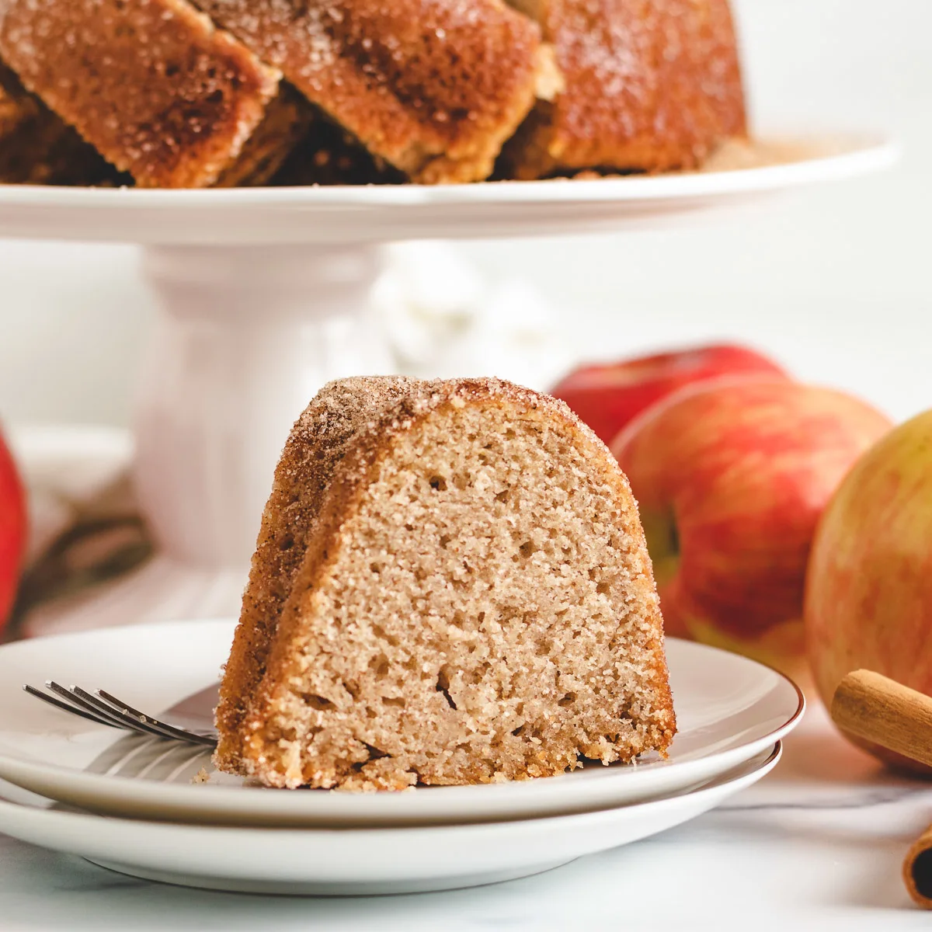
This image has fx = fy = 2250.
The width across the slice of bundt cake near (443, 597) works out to 0.086 m.
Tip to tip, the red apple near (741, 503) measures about 0.070 m.
